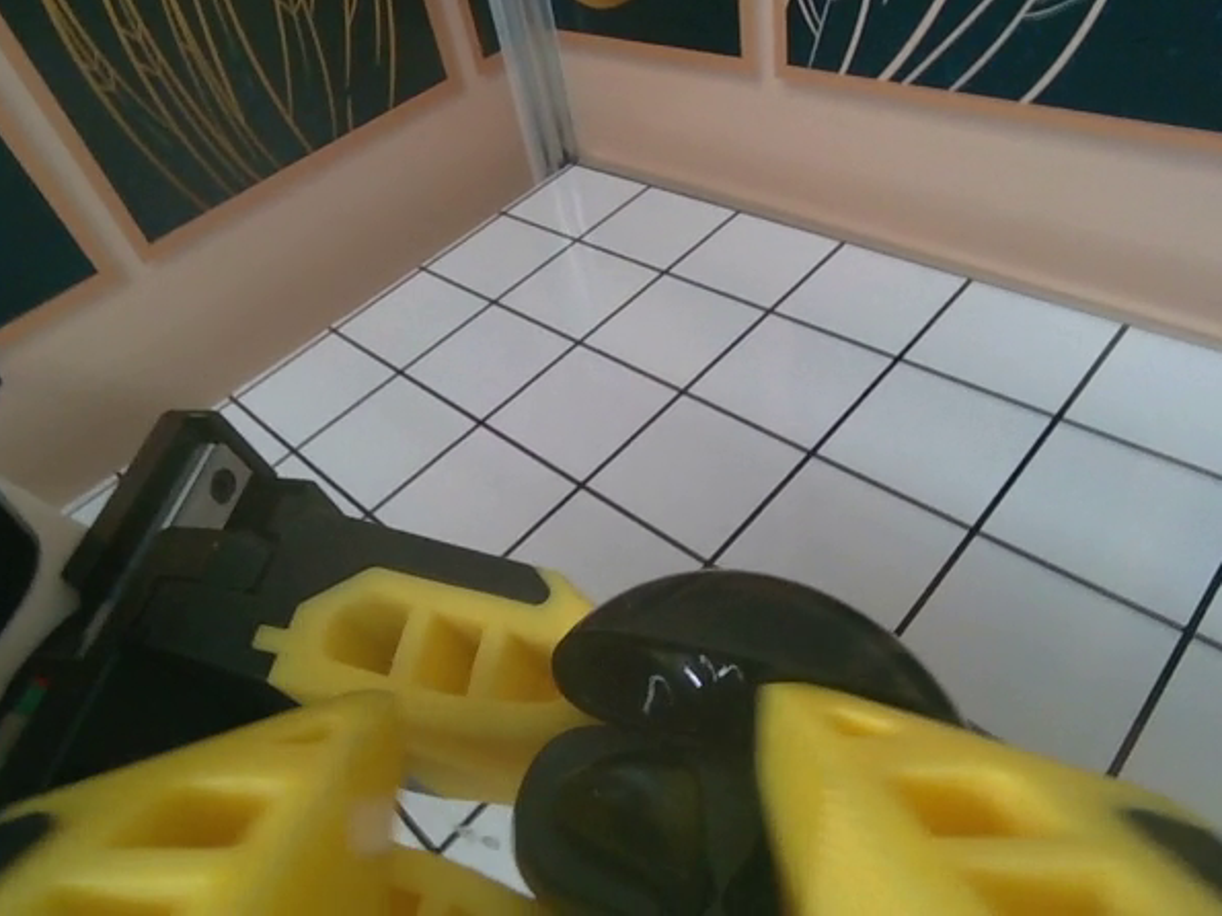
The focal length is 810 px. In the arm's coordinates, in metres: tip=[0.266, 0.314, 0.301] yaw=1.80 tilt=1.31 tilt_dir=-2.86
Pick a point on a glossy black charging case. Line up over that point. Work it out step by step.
Glossy black charging case: at (732, 660)
Going straight down, the gripper lands at: (590, 751)
Gap right in the image: about 0.018 m
Gap up in the image: about 0.003 m
Image right, in the arm's axes = (cos(yaw), sin(yaw)) = (cos(1.80), sin(1.80)) = (-0.227, 0.974)
Image up, in the arm's axes = (-sin(yaw), cos(yaw)) = (-0.974, -0.227)
Move = gap right * image right + gap up * image up = 0.018 * (-0.227, 0.974) + 0.003 * (-0.974, -0.227) = (-0.007, 0.017) m
New position = tip + move = (0.266, 0.314) + (-0.007, 0.017) = (0.259, 0.331) m
Distance to move = sqrt((-0.007)^2 + 0.017^2) = 0.018 m
Lined up before the move (within 0.02 m)? 0.018 < 0.02, so yes
